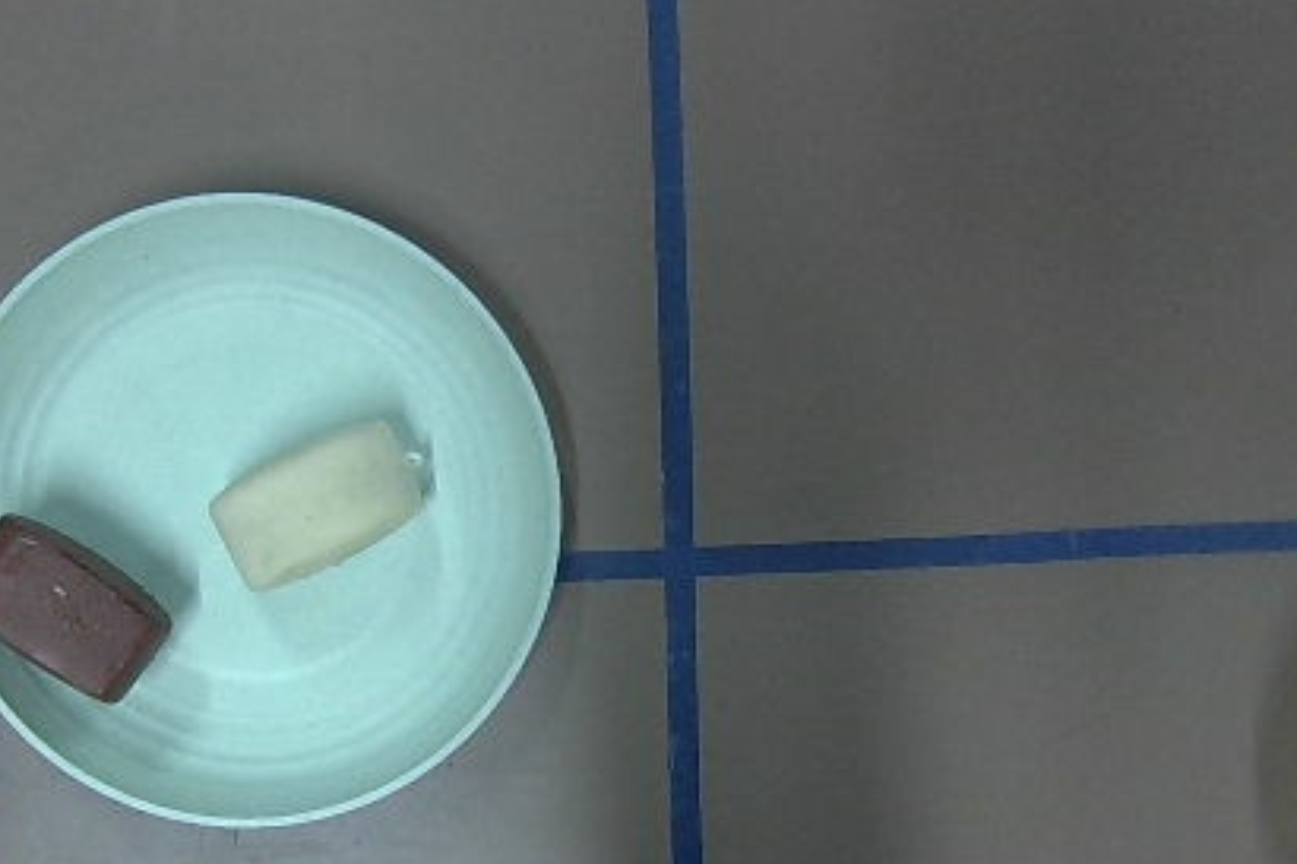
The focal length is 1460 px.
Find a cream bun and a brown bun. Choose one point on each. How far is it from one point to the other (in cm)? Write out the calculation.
Cream bun: pixel (311, 504), depth ≈ 44.7 cm
Brown bun: pixel (61, 602), depth ≈ 44.5 cm
Offset across the image ≈ 8.1 cm
Depth offset = 44.7 - 44.5 = 0.2 cm
Total distance = sqrt(offset across the image^2 + depth offset^2) = sqrt(8.1^2 + 0.2^2) = 8.1 cm
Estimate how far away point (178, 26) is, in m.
0.476
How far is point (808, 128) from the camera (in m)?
0.478
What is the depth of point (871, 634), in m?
0.491
